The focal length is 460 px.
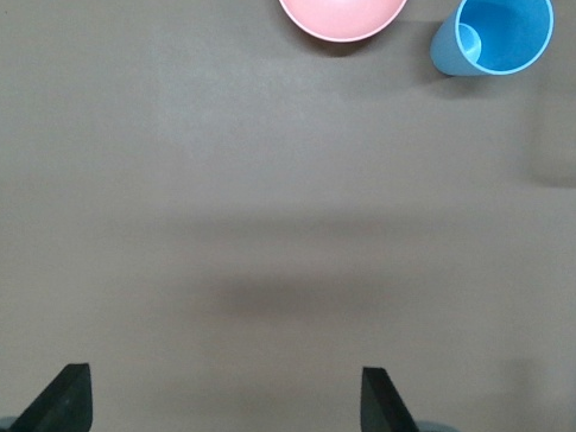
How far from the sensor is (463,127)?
20.39 inches

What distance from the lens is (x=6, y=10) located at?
479mm

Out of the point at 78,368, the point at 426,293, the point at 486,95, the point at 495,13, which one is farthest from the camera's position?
the point at 426,293

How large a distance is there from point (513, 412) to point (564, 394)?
64 millimetres

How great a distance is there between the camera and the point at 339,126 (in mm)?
513

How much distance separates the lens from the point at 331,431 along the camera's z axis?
1.880ft

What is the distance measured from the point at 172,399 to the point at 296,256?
23.5 cm

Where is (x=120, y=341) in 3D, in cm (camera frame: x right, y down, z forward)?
(-20.2, 15.1, 54.5)

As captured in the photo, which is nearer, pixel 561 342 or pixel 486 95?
pixel 486 95

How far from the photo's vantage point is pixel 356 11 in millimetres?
478

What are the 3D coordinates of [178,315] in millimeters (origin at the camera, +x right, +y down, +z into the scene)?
(-130, 118, 542)

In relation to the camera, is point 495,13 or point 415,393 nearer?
point 495,13

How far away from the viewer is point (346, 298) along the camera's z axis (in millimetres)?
545

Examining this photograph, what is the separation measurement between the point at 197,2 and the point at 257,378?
1.434 ft

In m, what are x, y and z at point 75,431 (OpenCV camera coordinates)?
(-0.064, 0.065, 0.134)

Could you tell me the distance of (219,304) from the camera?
0.54 meters

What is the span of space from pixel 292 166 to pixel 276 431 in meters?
0.33

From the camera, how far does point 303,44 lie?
0.50m

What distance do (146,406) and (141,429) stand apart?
0.105ft

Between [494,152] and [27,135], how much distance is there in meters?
0.53

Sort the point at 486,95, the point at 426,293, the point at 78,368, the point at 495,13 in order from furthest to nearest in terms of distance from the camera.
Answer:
the point at 426,293 > the point at 486,95 > the point at 495,13 > the point at 78,368

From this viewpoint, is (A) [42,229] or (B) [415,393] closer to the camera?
(A) [42,229]

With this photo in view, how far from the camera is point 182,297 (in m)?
0.54
